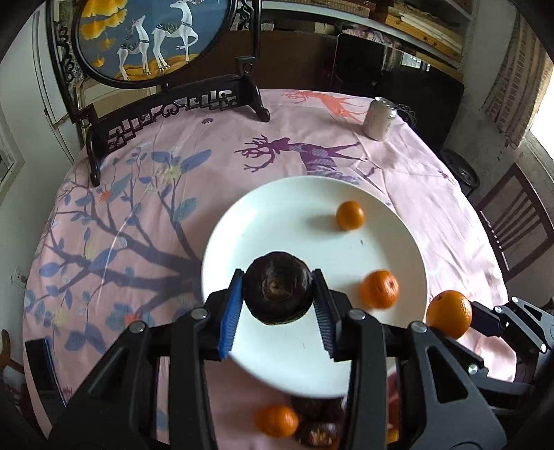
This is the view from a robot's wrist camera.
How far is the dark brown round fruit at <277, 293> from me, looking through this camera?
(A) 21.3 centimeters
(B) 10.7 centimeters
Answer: (B) 10.7 centimeters
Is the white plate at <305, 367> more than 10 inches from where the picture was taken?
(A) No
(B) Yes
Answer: (A) No
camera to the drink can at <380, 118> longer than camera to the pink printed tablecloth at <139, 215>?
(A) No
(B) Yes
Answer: (B) Yes
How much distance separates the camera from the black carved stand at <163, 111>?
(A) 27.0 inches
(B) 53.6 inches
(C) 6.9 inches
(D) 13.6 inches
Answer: (D) 13.6 inches
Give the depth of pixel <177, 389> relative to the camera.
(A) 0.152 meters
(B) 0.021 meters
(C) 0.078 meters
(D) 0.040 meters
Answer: (D) 0.040 meters
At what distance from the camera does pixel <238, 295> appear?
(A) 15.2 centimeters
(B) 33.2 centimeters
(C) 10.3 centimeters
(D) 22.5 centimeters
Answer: (C) 10.3 centimeters
